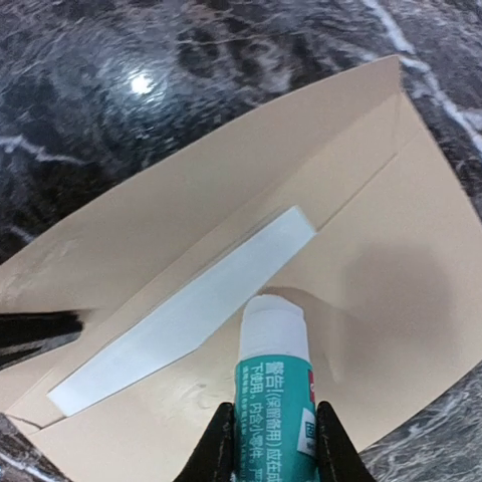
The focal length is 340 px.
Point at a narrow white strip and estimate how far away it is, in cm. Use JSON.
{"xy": [183, 311], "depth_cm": 11.4}
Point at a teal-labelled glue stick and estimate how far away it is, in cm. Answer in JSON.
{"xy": [273, 378], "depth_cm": 8.3}
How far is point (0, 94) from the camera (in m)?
0.100
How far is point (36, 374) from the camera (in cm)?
11.3
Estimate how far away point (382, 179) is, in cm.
11.0
